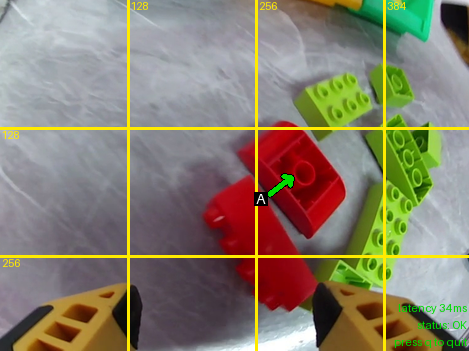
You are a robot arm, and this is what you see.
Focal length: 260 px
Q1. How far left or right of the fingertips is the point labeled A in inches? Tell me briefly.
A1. About 1.2 in right, I think.

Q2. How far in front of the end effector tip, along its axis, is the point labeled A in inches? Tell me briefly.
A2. Approx. 2.2 in.

